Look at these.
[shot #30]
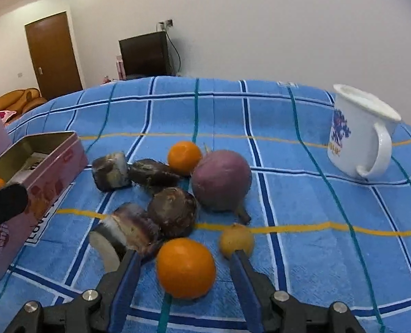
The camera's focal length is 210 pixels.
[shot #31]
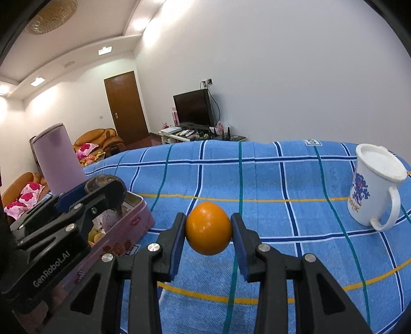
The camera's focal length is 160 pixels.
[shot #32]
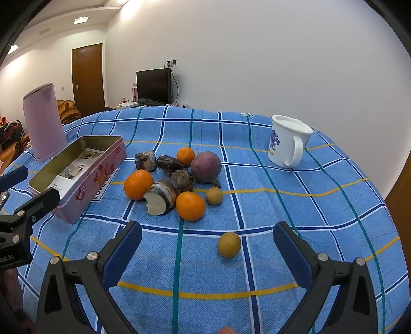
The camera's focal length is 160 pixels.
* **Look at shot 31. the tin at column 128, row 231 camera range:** 19 cm.
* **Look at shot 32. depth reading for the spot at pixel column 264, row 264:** 15 cm.
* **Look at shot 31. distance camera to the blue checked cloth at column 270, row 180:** 26 cm.
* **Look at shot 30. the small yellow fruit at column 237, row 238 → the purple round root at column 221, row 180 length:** 4 cm.
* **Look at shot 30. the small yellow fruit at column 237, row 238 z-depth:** 13 cm.
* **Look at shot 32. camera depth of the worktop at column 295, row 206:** 23 cm.
